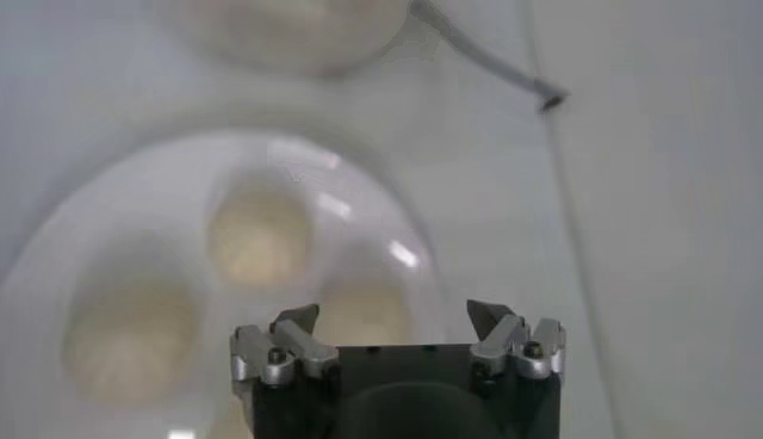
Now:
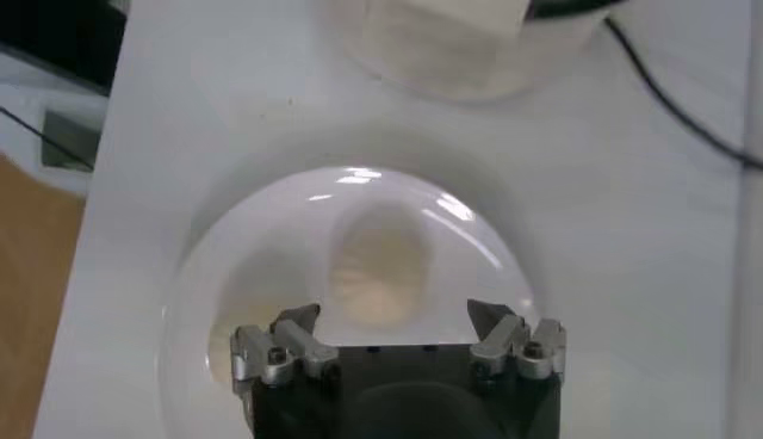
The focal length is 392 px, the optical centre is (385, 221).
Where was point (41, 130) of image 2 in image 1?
out of view
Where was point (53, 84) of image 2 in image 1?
out of view
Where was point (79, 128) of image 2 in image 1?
out of view
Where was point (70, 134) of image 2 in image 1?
out of view
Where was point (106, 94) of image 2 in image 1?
out of view
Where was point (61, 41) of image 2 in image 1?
out of view
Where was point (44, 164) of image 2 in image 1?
out of view
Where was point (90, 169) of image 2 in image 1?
out of view
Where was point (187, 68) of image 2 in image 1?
out of view
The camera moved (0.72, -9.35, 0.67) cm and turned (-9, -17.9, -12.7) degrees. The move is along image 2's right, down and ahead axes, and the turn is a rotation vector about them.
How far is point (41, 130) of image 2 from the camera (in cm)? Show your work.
In image 1: out of view, so can't triangulate
Estimated depth ~ 83.0 cm
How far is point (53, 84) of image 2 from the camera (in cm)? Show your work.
In image 1: out of view, so can't triangulate
Estimated depth ~ 79.1 cm
